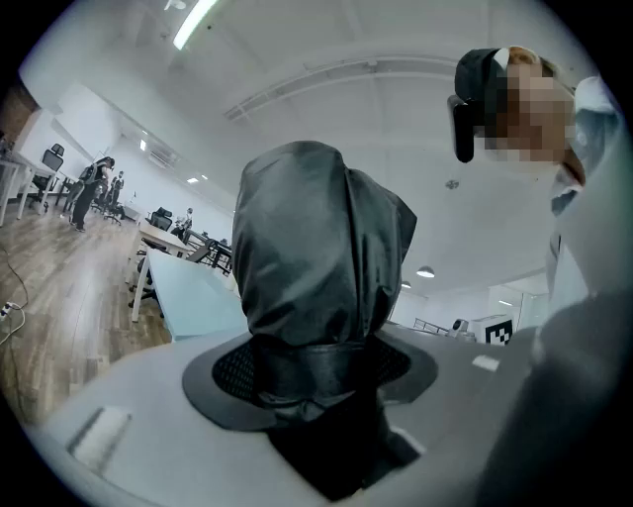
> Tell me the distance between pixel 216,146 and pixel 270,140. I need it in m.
1.241
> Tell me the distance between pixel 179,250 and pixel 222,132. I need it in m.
2.546
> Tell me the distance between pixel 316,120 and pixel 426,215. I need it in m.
3.517
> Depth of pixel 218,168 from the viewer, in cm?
267.2
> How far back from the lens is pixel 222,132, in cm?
236.7
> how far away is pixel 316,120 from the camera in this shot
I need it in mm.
2268
